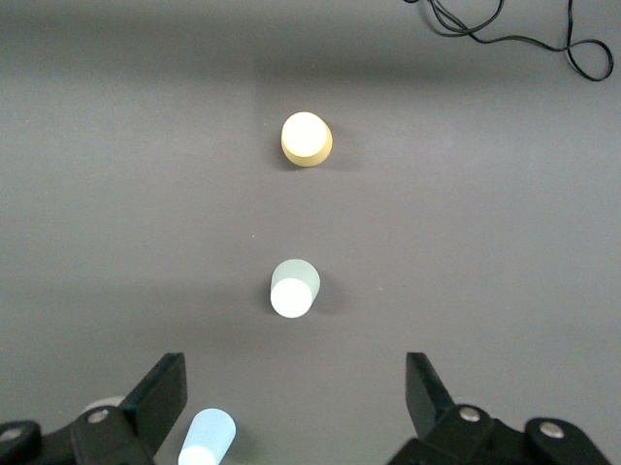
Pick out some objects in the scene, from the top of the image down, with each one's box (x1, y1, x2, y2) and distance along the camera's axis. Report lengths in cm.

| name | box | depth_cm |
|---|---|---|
| white round object | [281, 111, 333, 167] | 47.6 |
| white round object | [271, 259, 320, 318] | 50.5 |
| light blue cylinder | [179, 409, 236, 465] | 58.2 |

